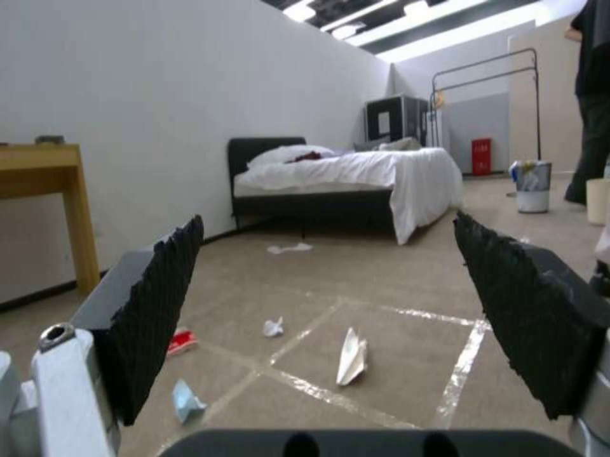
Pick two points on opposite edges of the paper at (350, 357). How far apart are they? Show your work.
Real size ≈ 8.9 cm
Edges: (340, 355), (365, 360)
Apparent size = sqrt((365 - 340)^2 + (360 - 355)^2) = 25 px
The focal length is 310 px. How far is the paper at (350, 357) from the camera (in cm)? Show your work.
Depth = focal length * real size / apparent size = 310 * 8.9 / 25 = 110.4 cm
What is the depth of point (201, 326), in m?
1.527
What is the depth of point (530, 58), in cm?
512.2
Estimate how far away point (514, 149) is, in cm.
537.4
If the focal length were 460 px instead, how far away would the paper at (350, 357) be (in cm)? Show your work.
Depth = focal length * real size / apparent size = 460 * 8.9 / 25 = 163.8 cm
